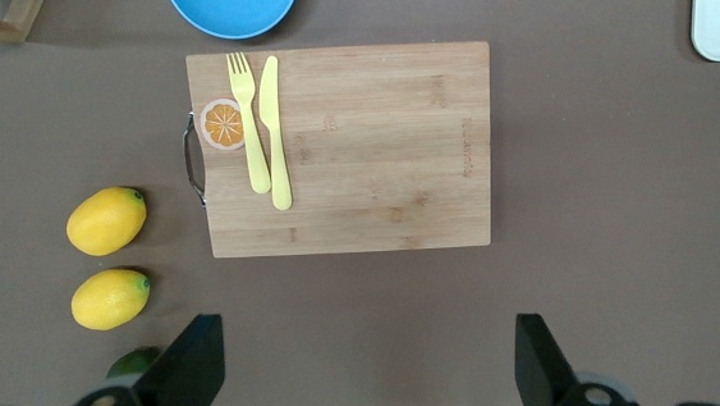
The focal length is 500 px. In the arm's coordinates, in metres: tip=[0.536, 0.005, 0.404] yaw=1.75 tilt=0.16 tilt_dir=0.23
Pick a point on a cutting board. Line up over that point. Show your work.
Cutting board: at (385, 124)
Spot straight below the gripper: (389, 106)
Offset right in the image ≈ -0.005 m
Offset up in the image ≈ -0.020 m
Image right, in the arm's axes = (cos(yaw), sin(yaw)) = (cos(1.75), sin(1.75)) = (-0.178, 0.984)
Image up, in the arm's axes = (-sin(yaw), cos(yaw)) = (-0.984, -0.178)
Move = offset right · image right + offset up · image up = -0.005 · (-0.178, 0.984) + (-0.020) · (-0.984, -0.178) = (0.021, -0.001) m
New position = tip + move = (0.536, 0.005) + (0.021, -0.001) = (0.557, 0.004) m
Distance to move = √(0.021² + (-0.001)²) = 0.021 m
Lined up before the move (within 0.02 m)? 0.021 ≥ 0.02, so no
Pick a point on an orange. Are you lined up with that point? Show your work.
Orange: at (220, 122)
Spot straight below the gripper: (389, 106)
Offset right in the image ≈ -0.185 m
Offset up in the image ≈ -0.013 m
Image right, in the arm's axes = (cos(yaw), sin(yaw)) = (cos(1.75), sin(1.75)) = (-0.178, 0.984)
Image up, in the arm's axes = (-sin(yaw), cos(yaw)) = (-0.984, -0.178)
Move = offset right · image right + offset up · image up = -0.185 · (-0.178, 0.984) + (-0.013) · (-0.984, -0.178) = (0.046, -0.180) m
New position = tip + move = (0.536, 0.005) + (0.046, -0.180) = (0.582, -0.175) m
Distance to move = √(0.046² + (-0.180)²) = 0.186 m
Lined up (within 0.02 m)? 0.186 ≥ 0.02, so no
